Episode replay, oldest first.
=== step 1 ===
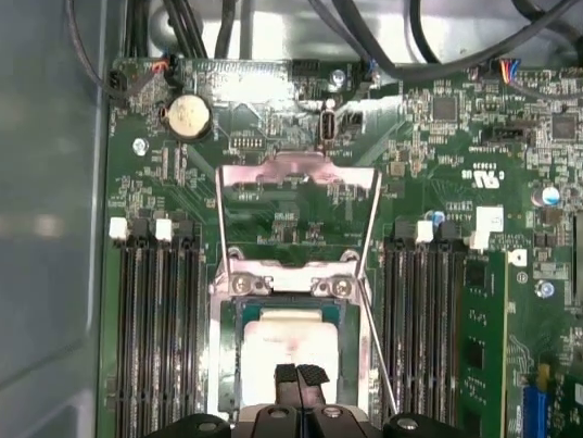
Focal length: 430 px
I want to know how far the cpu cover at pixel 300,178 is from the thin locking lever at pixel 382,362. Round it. The vector from the cpu cover at pixel 300,178 to the thin locking lever at pixel 382,362 has a length of 4in.
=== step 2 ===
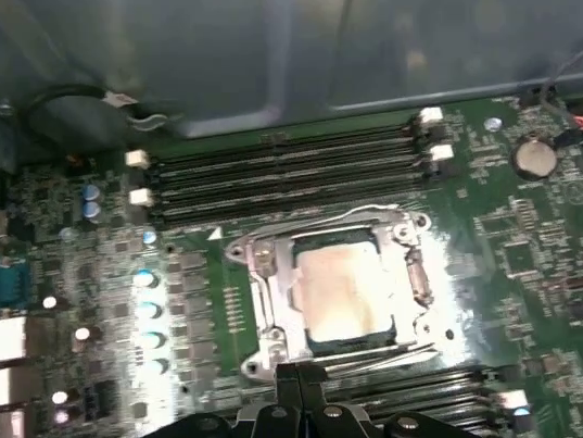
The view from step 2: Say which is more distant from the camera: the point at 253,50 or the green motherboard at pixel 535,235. From the camera's viewpoint, the farther of the point at 253,50 and the green motherboard at pixel 535,235 is the green motherboard at pixel 535,235.
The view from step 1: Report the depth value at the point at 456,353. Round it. The range from the camera to the point at 456,353 is 8in.
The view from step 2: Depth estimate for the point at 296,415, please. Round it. From where the picture was taken, the point at 296,415 is about 4in away.
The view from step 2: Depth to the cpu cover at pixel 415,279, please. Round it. In camera coordinates, the cpu cover at pixel 415,279 has a depth of 8in.
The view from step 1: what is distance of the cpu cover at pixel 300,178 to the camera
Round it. In camera coordinates, the cpu cover at pixel 300,178 has a depth of 8in.
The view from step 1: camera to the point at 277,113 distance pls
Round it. The camera sees the point at 277,113 at a depth of 8in.
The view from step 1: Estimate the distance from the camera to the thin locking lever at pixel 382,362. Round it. The estimated depth of the thin locking lever at pixel 382,362 from the camera is 8in.
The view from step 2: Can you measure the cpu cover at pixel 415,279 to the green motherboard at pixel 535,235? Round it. Straight-line distance, the cpu cover at pixel 415,279 to the green motherboard at pixel 535,235: 3in.
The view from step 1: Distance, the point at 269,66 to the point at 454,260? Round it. Measured point to point, the point at 269,66 and the point at 454,260 are 5in apart.
